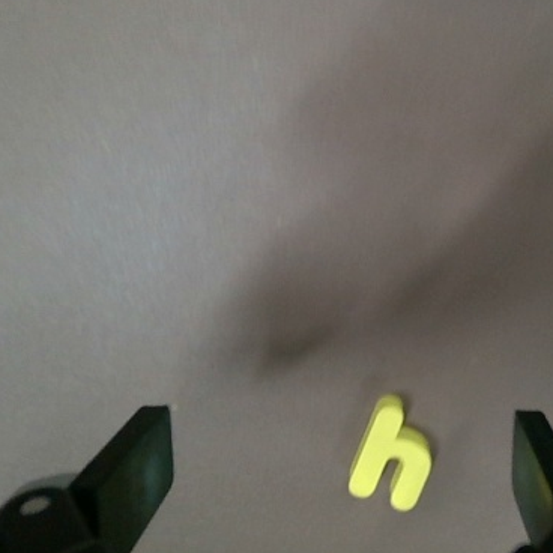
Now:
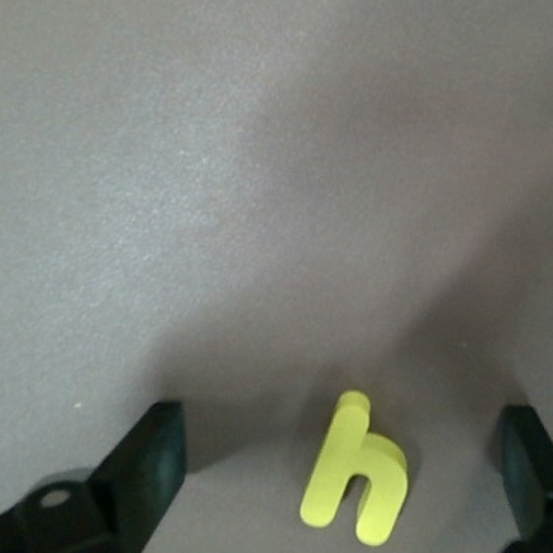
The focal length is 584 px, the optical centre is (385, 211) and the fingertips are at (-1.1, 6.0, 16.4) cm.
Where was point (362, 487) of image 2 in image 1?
[395, 468]
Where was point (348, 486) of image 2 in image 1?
[385, 467]
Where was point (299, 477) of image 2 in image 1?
[346, 459]
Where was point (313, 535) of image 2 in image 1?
[358, 503]
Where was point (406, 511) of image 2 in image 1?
[428, 485]
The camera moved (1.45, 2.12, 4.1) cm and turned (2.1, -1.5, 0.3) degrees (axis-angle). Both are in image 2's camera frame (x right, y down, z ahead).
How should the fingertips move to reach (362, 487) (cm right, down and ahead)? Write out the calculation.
In image 1: (395, 468)
Lens distortion: small
Without the rotation = (395, 468) rotated by (-2.1, 1.5, -0.3) degrees = (412, 494)
Disparity in x = 412 - 362 = 50 px
Pixels from centre = 412 - 385 = 27 px
Depth = (focal length * move right - pixels from centre * move ahead) / disparity = (584 * 1.45 - 27 * 4.1) / 50 = (846.8 - 110.7) / 50 = 736.1 / 50 = 14.7 cm
Right of the camera = (x - centre x) * depth / focal length = (362 - 385) * 14.7 / 584 = -0.6 cm
Down from the camera = (y - centre y) * depth / focal length = (487 - 211) * 14.7 / 584 = 6.9 cm
From the fingertips = (right, down, depth) - fingertips = (-0.6, 6.9, 14.7) - (-1.1, 6.0, 16.4) = (0.5, 0.9, -1.7) cm
Would closing now pinch that exact spot? yes
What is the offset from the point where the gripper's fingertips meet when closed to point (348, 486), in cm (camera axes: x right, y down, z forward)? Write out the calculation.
In image 1: (385, 467)
Lens distortion: small
Without the rotation = (385, 467) rotated by (-2.1, 1.5, -0.3) degrees = (402, 493)
Disparity in x = 402 - 348 = 54 px
Pixels from centre = 402 - 385 = 17 px
Depth = (focal length * move right - pixels from centre * move ahead) / disparity = (584 * 1.45 - 17 * 4.1) / 54 = (846.8 - 69.7) / 54 = 777.1 / 54 = 14.4 cm
Right of the camera = (x - centre x) * depth / focal length = (348 - 385) * 14.4 / 584 = -0.9 cm
Down from the camera = (y - centre y) * depth / focal length = (486 - 211) * 14.4 / 584 = 6.8 cm
From the fingertips = (right, down, depth) - fingertips = (-0.9, 6.8, 14.4) - (-1.1, 6.0, 16.4) = (0.2, 0.8, -2.0) cm
Would closing now pinch that exact spot? yes
